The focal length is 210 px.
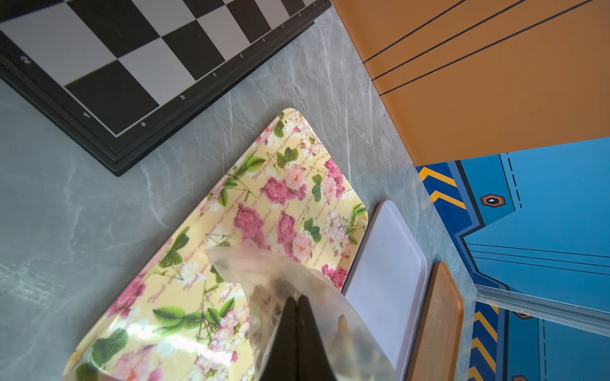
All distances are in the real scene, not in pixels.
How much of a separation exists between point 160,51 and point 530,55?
463mm

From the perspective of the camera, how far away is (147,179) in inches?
7.11

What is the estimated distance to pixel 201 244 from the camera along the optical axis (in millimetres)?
199

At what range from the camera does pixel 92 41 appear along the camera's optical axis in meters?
0.138

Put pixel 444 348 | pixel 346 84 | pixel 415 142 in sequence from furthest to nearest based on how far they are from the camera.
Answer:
pixel 444 348, pixel 415 142, pixel 346 84

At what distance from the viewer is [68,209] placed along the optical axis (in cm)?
15.1

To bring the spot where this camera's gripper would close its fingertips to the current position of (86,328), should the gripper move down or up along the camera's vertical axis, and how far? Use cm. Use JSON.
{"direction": "down", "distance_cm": 4.4}

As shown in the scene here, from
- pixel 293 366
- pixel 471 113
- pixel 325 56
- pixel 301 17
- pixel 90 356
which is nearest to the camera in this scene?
pixel 293 366

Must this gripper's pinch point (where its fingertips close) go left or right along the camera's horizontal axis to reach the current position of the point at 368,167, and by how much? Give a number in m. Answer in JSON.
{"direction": "right", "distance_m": 0.126}

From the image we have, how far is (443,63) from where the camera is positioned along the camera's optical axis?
361mm

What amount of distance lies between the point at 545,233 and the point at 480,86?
1.291 feet

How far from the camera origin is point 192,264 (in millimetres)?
193

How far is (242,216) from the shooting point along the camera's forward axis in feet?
0.740

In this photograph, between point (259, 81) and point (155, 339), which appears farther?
point (259, 81)

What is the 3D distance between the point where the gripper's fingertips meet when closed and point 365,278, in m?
0.294

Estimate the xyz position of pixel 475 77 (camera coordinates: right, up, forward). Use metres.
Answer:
(0.293, 0.170, 0.352)

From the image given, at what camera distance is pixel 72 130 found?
12.9cm

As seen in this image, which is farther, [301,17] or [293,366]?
[301,17]

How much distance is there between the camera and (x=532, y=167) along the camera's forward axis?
1.335ft

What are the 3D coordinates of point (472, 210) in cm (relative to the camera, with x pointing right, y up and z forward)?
(44.9, -5.5, 55.1)

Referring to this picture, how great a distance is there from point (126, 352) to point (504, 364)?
3.198 feet

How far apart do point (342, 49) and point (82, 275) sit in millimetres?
415

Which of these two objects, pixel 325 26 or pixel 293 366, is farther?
pixel 325 26

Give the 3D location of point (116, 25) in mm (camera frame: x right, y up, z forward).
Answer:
(-125, 104, 146)

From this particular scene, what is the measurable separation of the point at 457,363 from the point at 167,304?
76.7 cm

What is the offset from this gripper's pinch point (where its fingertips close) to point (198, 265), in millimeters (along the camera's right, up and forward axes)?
(-92, -17, 101)

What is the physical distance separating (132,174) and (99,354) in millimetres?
125
